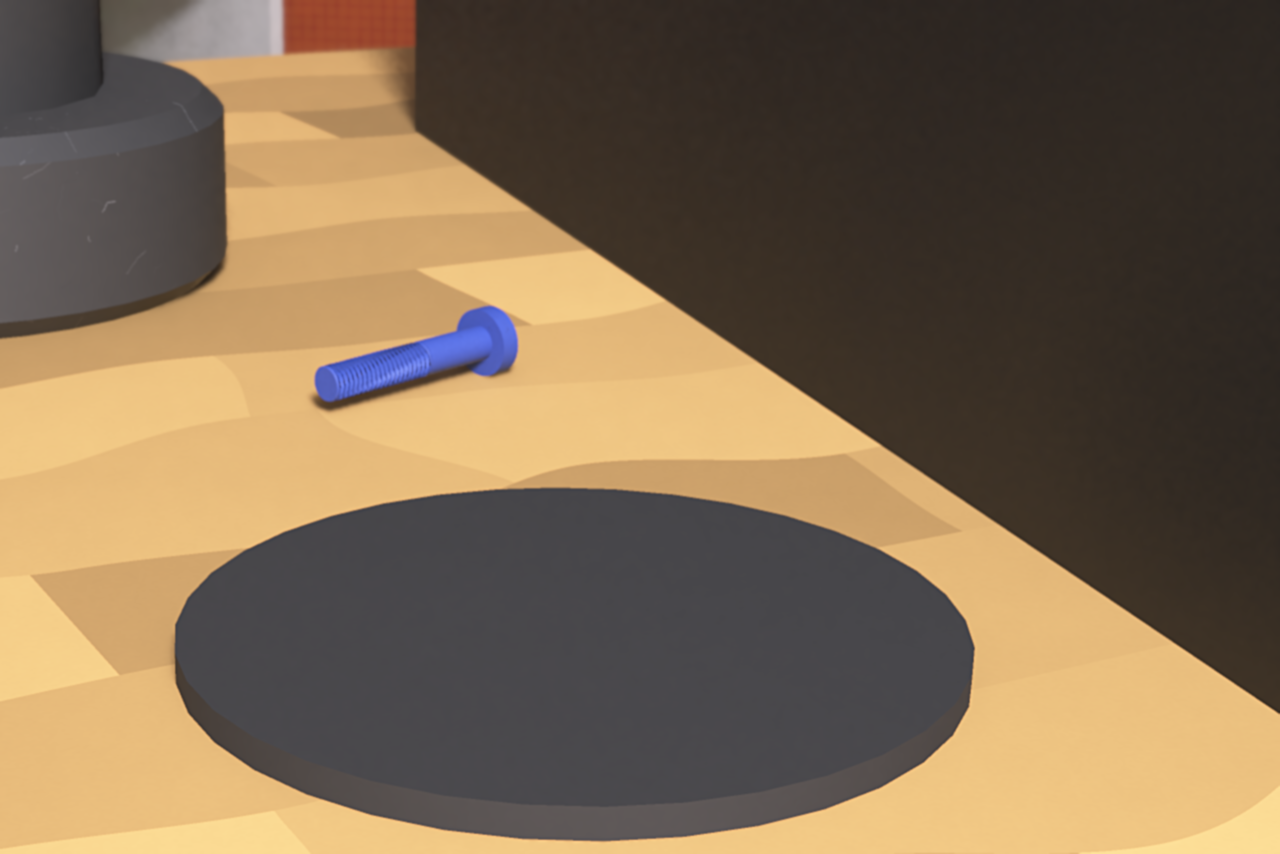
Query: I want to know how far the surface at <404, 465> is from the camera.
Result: roughly 357 mm
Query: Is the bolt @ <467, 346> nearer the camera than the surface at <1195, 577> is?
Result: no
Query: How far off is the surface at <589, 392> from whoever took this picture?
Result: roughly 394 mm
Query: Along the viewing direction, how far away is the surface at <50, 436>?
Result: roughly 364 mm
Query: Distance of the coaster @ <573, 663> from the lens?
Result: roughly 280 mm
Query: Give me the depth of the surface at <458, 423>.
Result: roughly 376 mm
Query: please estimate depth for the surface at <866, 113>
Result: roughly 367 mm
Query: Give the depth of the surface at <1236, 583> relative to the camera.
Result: roughly 288 mm
